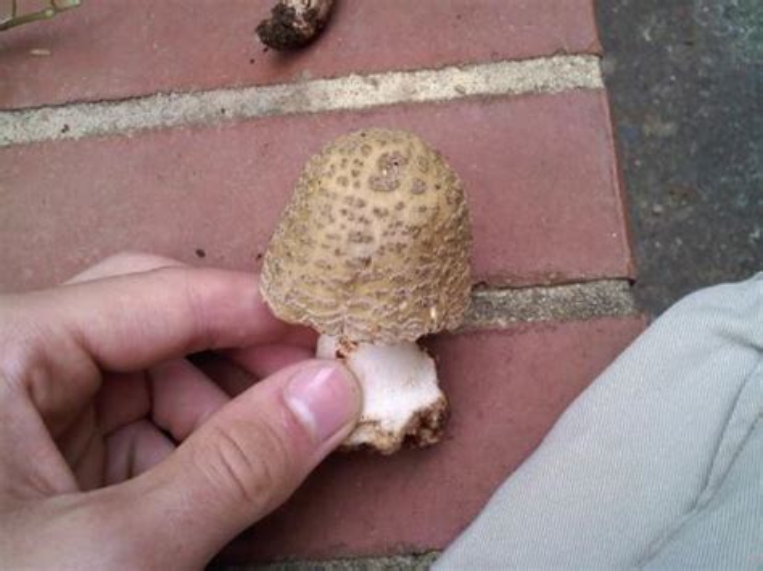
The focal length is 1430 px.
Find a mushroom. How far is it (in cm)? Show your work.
Position in the image: (377, 274)
Edge pixels: (361, 132), (393, 451)
Span in the image = sqrt((393 - 361)^2 + (451 - 132)^2) = 321 px
Real span: about 7.9 cm
Depth = focal length * real span / span in the image = 1430 * 7.9 / 321 = 35.2 cm
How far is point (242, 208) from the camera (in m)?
0.409
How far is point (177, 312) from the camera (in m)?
0.388
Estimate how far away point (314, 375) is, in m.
0.374
